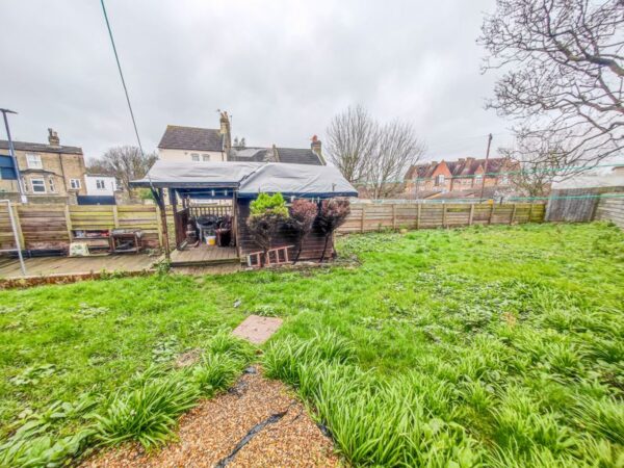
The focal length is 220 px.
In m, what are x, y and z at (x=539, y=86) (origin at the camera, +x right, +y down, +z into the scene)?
(3.72, -2.41, 3.67)

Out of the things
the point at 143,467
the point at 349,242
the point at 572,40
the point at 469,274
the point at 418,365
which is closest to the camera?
the point at 143,467

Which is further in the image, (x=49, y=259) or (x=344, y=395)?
(x=49, y=259)

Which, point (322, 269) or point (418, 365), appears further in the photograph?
point (322, 269)

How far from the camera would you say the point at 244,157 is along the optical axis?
21953mm

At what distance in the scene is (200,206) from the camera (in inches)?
409

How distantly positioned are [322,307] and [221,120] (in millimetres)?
22973

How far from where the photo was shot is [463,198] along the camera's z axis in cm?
2392

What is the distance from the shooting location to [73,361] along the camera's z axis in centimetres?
241

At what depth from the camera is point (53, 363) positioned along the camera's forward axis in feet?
7.82

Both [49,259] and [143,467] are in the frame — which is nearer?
[143,467]

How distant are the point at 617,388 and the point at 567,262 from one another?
16.3 ft

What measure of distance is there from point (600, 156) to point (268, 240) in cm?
583

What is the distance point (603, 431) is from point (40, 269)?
394 inches

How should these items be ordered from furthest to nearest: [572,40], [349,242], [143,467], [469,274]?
[349,242] → [469,274] → [572,40] → [143,467]

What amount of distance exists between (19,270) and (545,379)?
33.4 ft

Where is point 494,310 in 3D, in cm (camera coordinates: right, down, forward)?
(280, 117, 343)

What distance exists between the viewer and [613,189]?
11008 mm

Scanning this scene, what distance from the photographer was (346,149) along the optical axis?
17312 mm

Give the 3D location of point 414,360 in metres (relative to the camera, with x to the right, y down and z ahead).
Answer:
(1.10, 1.36, 2.42)

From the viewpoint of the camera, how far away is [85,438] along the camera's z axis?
137 centimetres

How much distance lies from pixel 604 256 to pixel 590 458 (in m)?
7.21

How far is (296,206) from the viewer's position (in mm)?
5605
